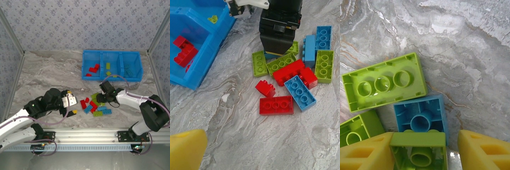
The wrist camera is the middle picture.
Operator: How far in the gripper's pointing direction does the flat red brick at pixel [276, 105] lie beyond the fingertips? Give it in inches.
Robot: 6.1
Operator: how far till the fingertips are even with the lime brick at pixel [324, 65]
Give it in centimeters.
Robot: 20.1
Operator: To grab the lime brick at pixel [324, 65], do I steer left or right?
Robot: right
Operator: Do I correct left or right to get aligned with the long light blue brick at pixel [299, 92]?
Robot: right
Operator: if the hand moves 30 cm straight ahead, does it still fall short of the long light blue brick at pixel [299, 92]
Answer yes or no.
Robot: No
